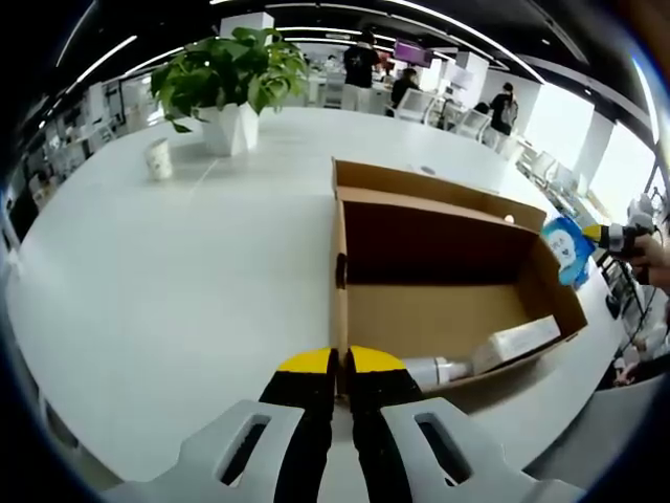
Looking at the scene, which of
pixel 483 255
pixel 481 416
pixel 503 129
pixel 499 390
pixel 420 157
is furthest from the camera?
pixel 503 129

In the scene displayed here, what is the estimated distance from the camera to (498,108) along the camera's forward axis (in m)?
2.158

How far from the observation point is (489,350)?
139 mm

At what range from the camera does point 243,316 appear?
0.647 ft

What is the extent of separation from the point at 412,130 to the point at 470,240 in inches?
29.04

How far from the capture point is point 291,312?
8.23 inches

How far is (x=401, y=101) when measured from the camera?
2114 mm

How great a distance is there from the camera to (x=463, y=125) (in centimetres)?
245.8

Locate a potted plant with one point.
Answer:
[230, 89]

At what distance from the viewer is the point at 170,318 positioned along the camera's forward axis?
6.93 inches

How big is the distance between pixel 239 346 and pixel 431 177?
1.188 feet

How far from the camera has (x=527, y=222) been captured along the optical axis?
0.809ft

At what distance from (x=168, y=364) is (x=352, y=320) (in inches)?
7.64

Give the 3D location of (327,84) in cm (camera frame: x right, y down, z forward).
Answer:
(-20.4, -219.6, 234.2)

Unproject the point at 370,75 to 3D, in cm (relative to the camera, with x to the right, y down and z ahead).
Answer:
(33.1, -209.1, 205.1)

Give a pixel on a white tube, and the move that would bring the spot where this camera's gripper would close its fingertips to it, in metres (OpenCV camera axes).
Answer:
(425, 372), offset (0.071, 0.050, 0.029)

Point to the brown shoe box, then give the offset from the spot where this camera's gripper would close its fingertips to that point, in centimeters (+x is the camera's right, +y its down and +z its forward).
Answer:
[440, 314], offset (10.7, 1.9, 9.0)

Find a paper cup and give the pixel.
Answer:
[159, 157]

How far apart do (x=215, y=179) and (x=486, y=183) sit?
26.77 inches

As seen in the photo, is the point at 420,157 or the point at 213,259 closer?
the point at 213,259
